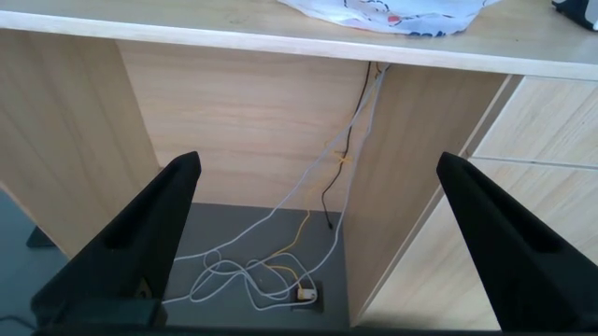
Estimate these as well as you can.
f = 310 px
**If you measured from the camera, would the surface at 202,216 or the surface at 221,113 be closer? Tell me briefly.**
The surface at 221,113, by the look of it.

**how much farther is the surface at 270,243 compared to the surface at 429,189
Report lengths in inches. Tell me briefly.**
Roughly 25.4 inches.

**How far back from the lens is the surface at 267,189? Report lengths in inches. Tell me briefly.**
It's 49.1 inches away.

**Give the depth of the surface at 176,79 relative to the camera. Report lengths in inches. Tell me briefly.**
Close to 35.9 inches.

